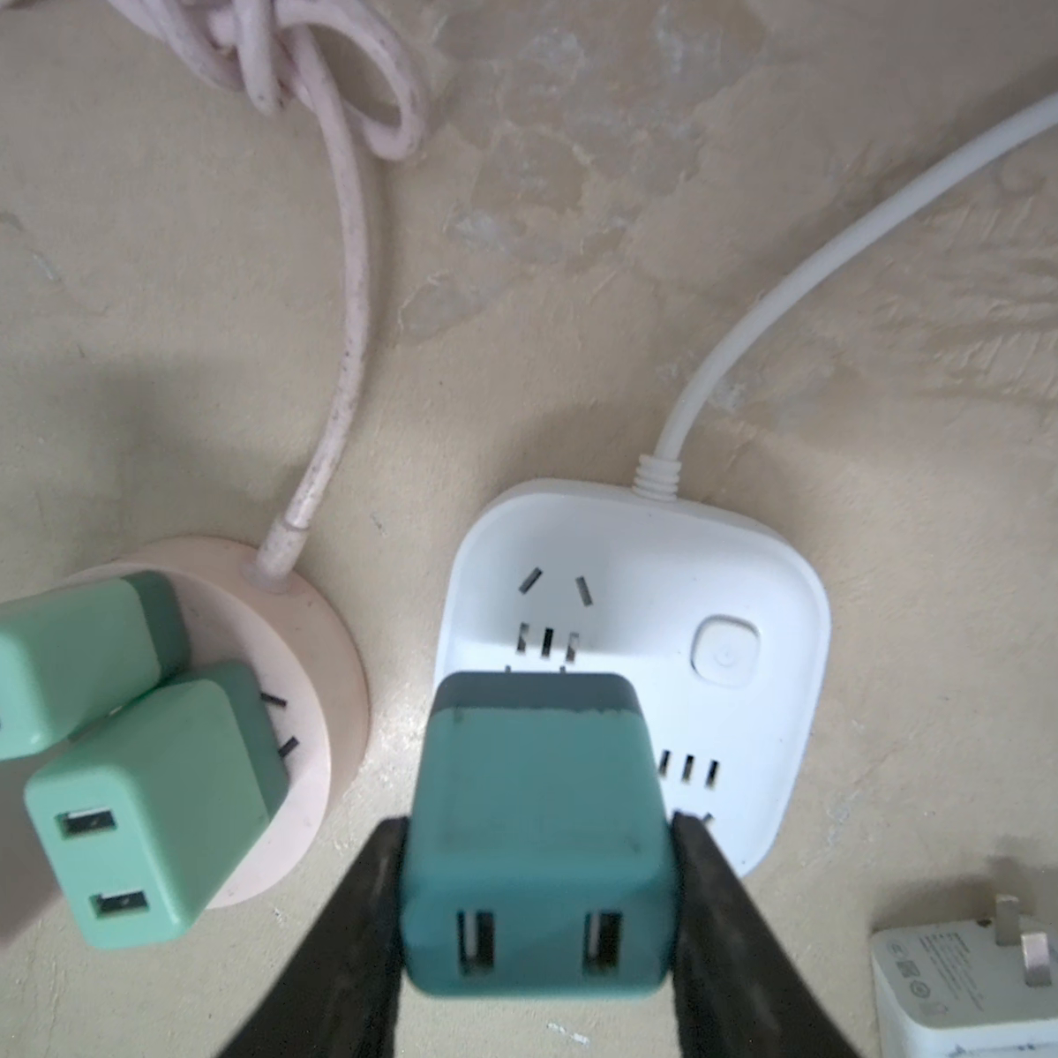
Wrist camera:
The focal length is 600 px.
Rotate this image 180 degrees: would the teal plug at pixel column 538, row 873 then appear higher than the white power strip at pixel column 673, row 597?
Yes
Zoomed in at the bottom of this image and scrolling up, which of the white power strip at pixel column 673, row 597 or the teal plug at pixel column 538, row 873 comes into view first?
The teal plug
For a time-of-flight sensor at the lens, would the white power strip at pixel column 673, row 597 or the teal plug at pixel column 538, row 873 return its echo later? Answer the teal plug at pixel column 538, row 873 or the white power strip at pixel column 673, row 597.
The white power strip
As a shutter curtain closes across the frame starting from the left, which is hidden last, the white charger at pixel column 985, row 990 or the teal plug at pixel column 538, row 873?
The white charger
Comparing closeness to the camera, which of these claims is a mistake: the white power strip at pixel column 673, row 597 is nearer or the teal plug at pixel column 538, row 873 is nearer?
The white power strip is nearer
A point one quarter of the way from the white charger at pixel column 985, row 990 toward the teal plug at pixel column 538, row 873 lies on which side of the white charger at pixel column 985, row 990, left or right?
Left
